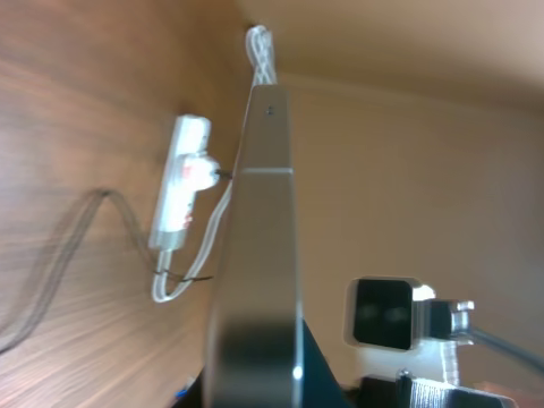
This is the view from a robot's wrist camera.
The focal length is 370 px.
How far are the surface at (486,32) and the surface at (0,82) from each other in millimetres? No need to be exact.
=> 624 mm or so.
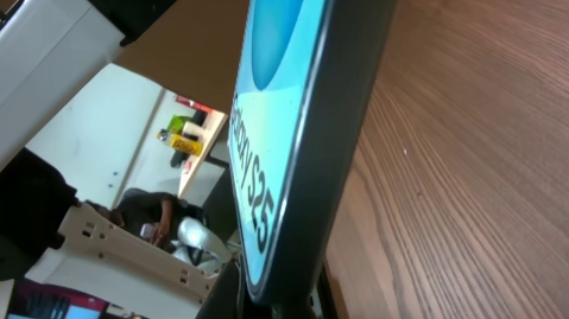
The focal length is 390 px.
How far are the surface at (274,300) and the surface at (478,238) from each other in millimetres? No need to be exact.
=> 366 mm or so.
